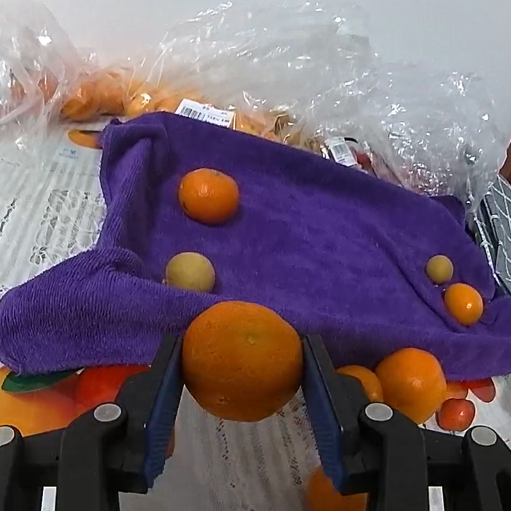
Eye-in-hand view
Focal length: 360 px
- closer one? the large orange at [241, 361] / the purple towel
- The large orange
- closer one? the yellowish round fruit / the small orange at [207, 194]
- The yellowish round fruit
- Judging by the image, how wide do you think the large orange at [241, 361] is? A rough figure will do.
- 37 millimeters
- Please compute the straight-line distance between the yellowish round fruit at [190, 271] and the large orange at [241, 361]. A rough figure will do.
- 88 millimeters
